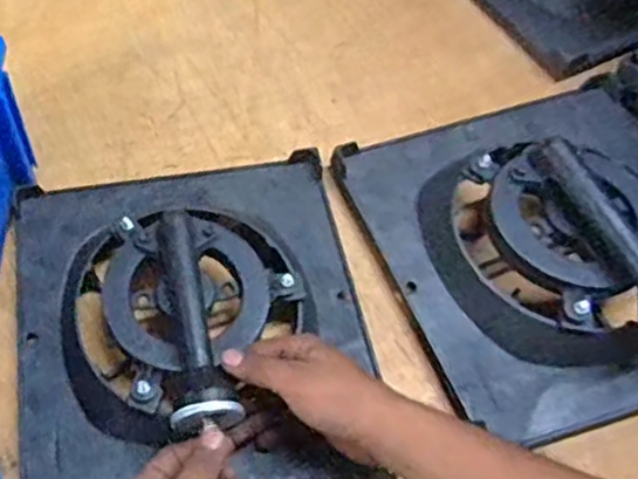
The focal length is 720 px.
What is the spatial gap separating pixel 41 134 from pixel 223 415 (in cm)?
37.7

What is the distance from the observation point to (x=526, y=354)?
25.71 inches

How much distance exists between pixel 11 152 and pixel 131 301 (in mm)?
172

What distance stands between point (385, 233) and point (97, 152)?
29.2cm

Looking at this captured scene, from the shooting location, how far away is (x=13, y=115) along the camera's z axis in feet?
1.870

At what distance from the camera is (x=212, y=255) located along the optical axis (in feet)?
2.015

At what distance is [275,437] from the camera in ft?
1.857

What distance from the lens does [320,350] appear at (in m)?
0.535

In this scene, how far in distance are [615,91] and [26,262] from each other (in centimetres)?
60.6

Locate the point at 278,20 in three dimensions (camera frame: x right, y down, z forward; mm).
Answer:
(-52, -253, 828)

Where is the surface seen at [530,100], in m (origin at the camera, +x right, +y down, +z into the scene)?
(0.203, -0.144, 0.797)

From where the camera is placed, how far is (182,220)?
0.571 meters

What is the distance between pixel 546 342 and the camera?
0.656 metres

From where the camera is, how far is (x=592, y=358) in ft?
2.152

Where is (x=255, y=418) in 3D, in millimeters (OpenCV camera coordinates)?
(-52, 133, 551)

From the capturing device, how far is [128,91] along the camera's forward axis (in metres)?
0.747
